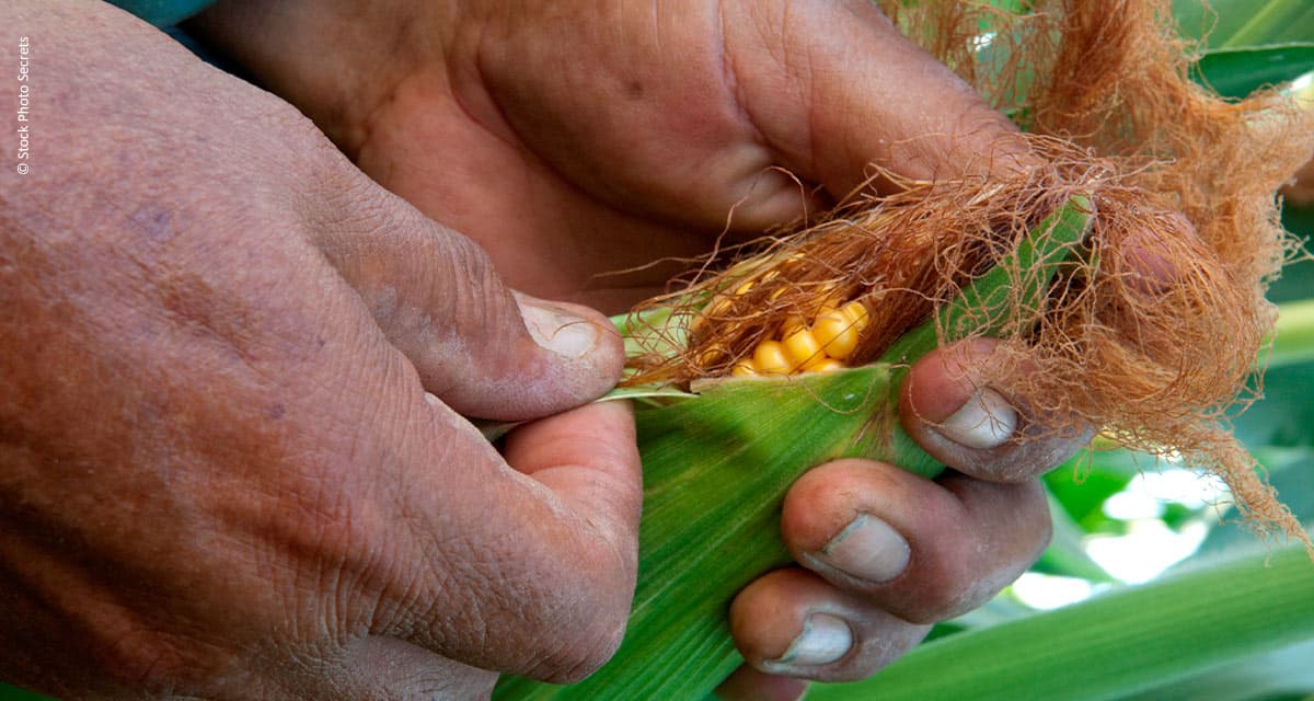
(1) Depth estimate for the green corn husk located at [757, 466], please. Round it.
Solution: 30 centimeters
